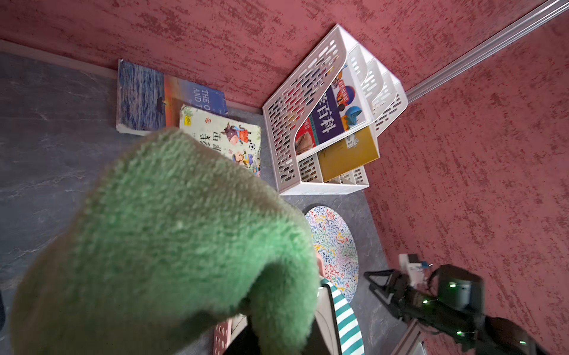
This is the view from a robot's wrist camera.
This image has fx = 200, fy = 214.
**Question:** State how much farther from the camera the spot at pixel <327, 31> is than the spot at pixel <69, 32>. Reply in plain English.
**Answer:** Depth difference is 104 millimetres.

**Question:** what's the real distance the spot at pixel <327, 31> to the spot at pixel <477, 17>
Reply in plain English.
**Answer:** I get 401 millimetres.

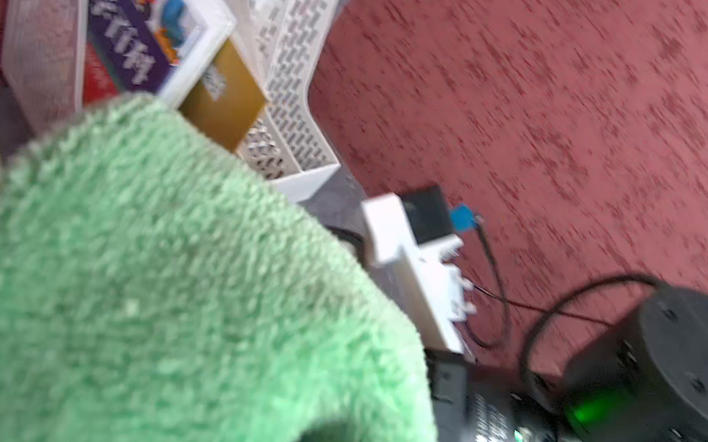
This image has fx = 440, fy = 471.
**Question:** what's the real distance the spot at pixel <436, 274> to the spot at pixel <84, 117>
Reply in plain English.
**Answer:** I get 194 millimetres.

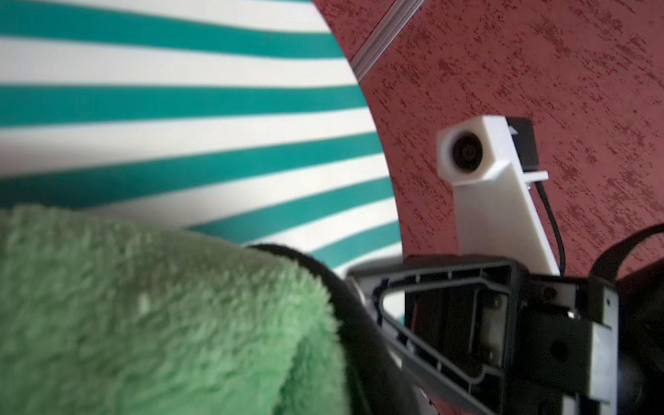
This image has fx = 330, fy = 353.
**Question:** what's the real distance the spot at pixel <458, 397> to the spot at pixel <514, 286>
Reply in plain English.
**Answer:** I get 52 millimetres.

